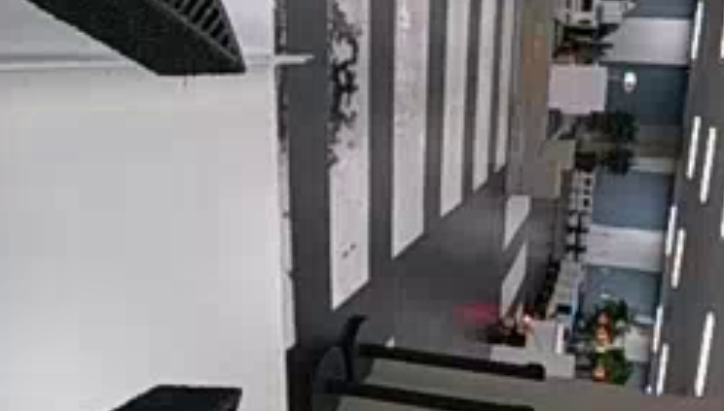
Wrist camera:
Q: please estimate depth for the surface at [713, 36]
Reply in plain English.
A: The camera is 10.54 m from the surface at [713, 36].
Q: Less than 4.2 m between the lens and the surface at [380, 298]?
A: Yep.
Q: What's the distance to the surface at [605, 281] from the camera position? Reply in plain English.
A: Estimated at 14.05 m.
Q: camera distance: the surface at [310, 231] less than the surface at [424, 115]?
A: Yep.
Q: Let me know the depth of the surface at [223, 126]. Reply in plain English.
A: Its depth is about 0.60 m.
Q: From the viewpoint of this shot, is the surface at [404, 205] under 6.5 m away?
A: Yep.
